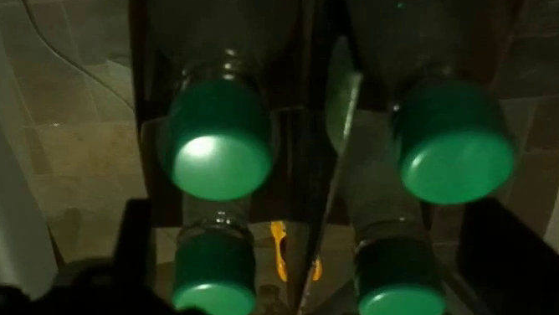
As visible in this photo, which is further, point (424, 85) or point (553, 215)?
point (553, 215)

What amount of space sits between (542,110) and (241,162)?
1333 millimetres

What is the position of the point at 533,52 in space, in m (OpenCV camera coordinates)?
(0.481, -0.202, 1.256)

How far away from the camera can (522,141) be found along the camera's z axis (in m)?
1.426

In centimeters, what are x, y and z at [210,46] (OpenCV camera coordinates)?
(-2.0, -3.2, 17.4)

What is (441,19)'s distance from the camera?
0.177 m

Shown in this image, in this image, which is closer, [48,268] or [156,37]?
[156,37]

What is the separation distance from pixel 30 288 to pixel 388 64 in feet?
1.368

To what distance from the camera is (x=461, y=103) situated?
15.4 centimetres

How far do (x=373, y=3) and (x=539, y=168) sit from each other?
4.695 ft

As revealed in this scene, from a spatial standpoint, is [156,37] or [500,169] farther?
[156,37]

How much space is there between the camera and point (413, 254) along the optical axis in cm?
19.6

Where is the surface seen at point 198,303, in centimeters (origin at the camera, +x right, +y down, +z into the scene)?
(-2.5, 4.4, 18.5)

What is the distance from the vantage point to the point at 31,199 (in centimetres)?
42.4

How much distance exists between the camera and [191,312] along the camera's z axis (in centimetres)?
9.8

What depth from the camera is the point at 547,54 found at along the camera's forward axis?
1260 millimetres

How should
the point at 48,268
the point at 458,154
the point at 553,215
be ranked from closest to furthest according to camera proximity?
the point at 458,154 → the point at 48,268 → the point at 553,215

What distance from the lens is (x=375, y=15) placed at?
0.576 ft

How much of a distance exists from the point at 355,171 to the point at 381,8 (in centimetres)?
5.1

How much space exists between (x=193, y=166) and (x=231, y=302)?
56 millimetres

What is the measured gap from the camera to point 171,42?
6.87 inches

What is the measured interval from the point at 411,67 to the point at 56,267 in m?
0.384

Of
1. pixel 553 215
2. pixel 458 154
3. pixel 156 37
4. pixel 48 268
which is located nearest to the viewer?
pixel 458 154
